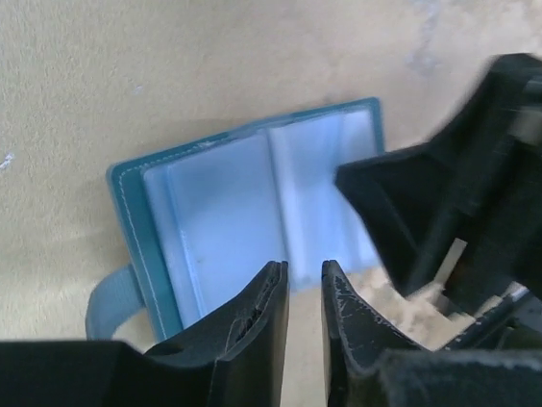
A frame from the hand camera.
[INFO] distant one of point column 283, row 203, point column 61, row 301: point column 283, row 203
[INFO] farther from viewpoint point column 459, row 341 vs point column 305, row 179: point column 459, row 341
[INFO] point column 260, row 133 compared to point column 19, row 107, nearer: point column 19, row 107
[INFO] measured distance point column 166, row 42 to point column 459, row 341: 35cm
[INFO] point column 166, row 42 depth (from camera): 18cm
